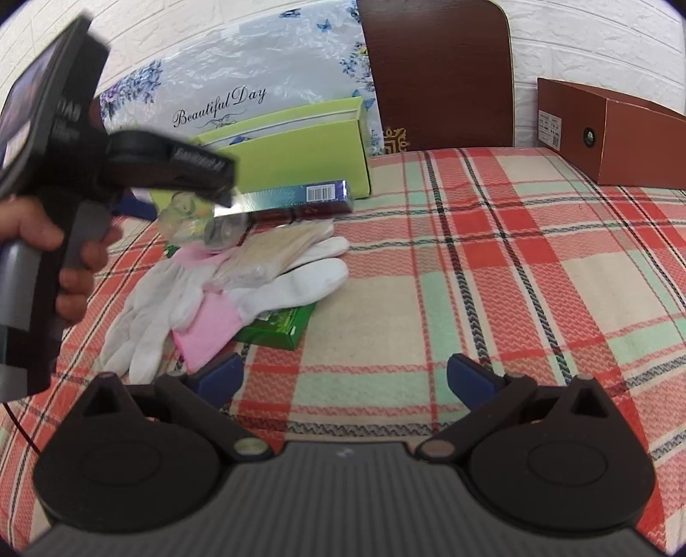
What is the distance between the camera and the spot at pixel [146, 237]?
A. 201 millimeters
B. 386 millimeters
B. 386 millimeters
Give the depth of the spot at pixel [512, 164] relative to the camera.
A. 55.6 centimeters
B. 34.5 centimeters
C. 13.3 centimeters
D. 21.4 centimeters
B. 34.5 centimeters
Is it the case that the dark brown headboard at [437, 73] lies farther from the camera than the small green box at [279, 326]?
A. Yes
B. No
A. Yes
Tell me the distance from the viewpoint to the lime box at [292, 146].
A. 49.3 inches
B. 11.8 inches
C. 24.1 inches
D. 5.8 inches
B. 11.8 inches
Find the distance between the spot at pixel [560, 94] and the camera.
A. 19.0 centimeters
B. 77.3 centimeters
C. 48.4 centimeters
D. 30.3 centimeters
D. 30.3 centimeters
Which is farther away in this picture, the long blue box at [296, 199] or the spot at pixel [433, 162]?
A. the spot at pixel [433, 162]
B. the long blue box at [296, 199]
A. the spot at pixel [433, 162]
